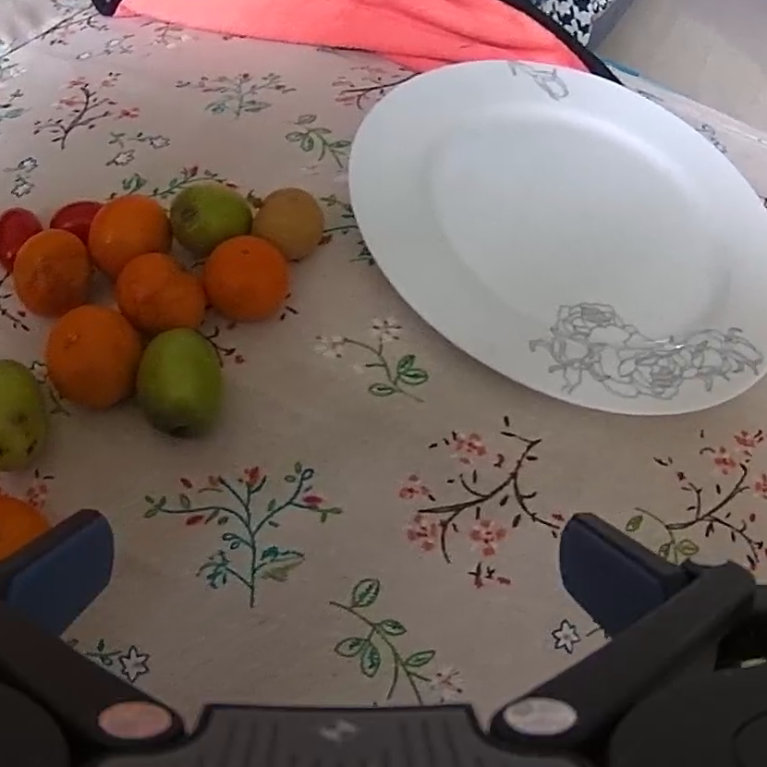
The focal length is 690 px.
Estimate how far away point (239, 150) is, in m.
0.297
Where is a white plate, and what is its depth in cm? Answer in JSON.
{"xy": [548, 216], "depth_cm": 28.1}
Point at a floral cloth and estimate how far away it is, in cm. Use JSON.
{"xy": [358, 537], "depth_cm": 20.4}
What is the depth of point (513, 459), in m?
0.219
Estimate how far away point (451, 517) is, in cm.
20.9
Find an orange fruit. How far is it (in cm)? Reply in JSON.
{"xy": [91, 354], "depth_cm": 20.6}
